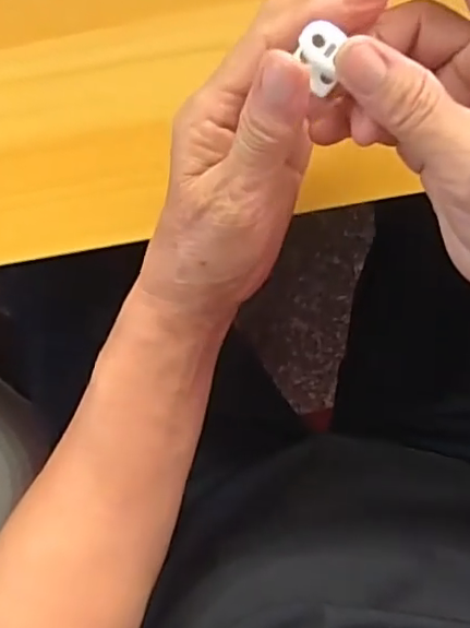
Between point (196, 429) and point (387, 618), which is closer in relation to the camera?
point (387, 618)

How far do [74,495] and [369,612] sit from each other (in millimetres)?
143

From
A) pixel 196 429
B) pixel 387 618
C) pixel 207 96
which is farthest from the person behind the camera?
pixel 196 429

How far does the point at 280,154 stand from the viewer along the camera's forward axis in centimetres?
23.5

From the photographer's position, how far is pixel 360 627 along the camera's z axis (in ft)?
0.878

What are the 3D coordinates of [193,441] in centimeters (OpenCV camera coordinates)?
(-2.0, 6.5, 33.0)

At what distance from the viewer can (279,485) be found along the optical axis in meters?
0.416

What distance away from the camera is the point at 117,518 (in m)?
0.305

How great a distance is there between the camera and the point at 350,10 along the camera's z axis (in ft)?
0.724

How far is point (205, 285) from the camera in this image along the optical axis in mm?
272

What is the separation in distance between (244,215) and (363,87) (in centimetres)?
6.5

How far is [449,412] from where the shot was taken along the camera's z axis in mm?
487

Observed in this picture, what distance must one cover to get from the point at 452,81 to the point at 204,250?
0.394 ft

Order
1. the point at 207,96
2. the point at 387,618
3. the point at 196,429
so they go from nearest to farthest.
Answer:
the point at 207,96
the point at 387,618
the point at 196,429

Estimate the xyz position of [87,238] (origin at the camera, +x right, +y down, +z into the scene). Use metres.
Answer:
(-0.081, -0.043, 0.356)

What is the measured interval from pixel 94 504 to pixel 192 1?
10.19 inches

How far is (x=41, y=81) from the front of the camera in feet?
1.099

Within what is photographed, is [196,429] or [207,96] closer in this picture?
[207,96]

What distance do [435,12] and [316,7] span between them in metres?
0.052

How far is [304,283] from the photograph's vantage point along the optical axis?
2.812ft

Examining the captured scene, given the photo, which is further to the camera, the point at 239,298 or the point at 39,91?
the point at 39,91

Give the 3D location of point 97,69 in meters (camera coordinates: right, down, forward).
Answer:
(-0.072, -0.130, 0.335)

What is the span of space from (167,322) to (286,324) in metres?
0.585
